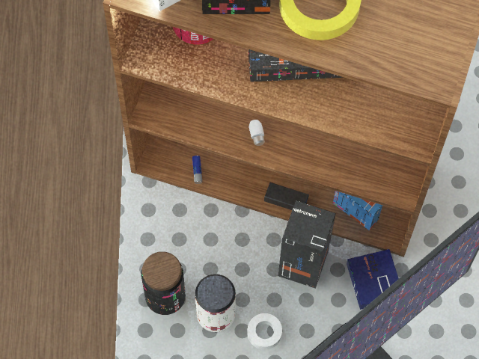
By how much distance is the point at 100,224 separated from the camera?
342.2 cm

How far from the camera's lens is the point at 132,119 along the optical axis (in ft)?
7.431

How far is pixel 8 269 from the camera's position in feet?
11.072

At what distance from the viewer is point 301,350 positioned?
2.329 meters

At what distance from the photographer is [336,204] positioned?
2.415 meters

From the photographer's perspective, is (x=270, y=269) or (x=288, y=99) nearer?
(x=288, y=99)

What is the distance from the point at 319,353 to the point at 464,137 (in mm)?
773

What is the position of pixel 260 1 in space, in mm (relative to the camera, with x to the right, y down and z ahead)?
(28, -241, 1860)

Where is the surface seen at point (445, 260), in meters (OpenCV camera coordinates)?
(0.299, 0.118, 1.988)

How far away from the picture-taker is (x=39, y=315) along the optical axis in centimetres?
333.0

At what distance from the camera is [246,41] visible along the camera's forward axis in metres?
1.876

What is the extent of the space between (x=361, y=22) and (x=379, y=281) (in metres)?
0.609

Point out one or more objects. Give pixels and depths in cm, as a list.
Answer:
- can (215,303): 223.2 cm
- box (358,209): 235.8 cm

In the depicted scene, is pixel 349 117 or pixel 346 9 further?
pixel 349 117

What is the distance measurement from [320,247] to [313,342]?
216 millimetres

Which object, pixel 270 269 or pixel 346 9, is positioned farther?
pixel 270 269

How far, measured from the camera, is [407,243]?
2332 mm

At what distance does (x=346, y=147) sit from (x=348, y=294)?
10.94 inches
